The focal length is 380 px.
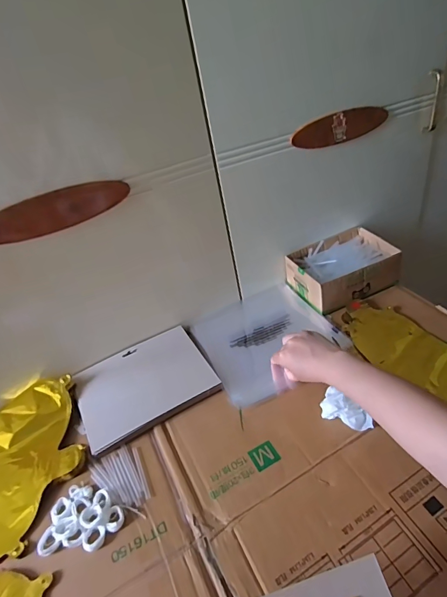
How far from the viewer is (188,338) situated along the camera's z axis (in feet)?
2.212

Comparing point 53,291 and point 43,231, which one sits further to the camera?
point 53,291

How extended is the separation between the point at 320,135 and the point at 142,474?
579 mm

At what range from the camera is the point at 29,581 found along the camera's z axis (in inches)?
17.21

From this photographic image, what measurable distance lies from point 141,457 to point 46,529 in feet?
0.418

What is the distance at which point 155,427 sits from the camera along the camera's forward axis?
1.864ft

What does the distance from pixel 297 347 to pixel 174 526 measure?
26.7 centimetres

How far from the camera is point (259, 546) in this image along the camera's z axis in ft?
1.366

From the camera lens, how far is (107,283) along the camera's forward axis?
690mm

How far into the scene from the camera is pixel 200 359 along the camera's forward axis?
63.3 cm

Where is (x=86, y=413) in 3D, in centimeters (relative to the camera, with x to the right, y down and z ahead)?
(-19.9, 17.3, 59.6)

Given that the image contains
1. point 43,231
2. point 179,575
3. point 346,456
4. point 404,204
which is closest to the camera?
point 179,575

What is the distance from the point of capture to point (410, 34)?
2.366 ft

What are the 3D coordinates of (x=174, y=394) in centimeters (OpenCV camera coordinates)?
(-7.0, 15.0, 59.9)

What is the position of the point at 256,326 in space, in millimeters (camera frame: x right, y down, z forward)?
(65, 52, 690)

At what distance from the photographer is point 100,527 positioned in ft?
1.530

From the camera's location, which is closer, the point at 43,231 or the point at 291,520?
the point at 291,520

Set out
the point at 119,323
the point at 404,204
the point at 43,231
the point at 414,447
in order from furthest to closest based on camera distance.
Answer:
the point at 404,204
the point at 119,323
the point at 43,231
the point at 414,447

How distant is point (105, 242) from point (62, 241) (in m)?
0.064

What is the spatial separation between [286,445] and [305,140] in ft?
1.554

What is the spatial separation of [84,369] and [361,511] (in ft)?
1.580

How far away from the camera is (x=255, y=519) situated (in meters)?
0.437

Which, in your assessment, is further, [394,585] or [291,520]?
[291,520]
